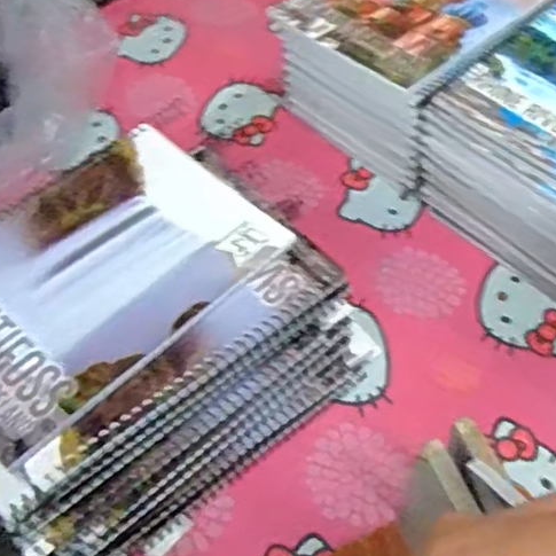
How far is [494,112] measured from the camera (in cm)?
49.0

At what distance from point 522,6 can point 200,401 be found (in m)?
0.401

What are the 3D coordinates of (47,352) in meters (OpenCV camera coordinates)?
(-0.122, 0.039, 0.404)

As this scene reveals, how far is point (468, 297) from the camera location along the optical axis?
0.538 meters

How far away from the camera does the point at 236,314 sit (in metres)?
0.416

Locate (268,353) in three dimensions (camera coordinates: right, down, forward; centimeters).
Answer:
(-0.4, 4.3, 42.1)

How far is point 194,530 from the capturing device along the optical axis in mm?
453

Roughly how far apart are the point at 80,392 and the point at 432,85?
12.27 inches

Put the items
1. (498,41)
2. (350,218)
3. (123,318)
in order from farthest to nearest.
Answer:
(350,218), (498,41), (123,318)

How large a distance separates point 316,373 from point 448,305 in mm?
131

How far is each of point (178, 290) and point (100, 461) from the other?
0.100m

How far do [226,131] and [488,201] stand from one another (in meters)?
0.270

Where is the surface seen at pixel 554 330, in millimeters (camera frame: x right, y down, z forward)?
(203, 38, 515)

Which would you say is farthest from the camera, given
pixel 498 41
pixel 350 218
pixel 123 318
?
pixel 350 218

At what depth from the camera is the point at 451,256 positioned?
564 mm

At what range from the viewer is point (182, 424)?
40.8 cm

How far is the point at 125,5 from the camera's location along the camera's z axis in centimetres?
77.9

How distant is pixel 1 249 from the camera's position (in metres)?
0.445

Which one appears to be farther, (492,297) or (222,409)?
(492,297)

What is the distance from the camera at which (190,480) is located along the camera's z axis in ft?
1.436

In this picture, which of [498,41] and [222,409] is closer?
[222,409]

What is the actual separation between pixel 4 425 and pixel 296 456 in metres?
0.182

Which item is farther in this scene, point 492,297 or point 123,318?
point 492,297
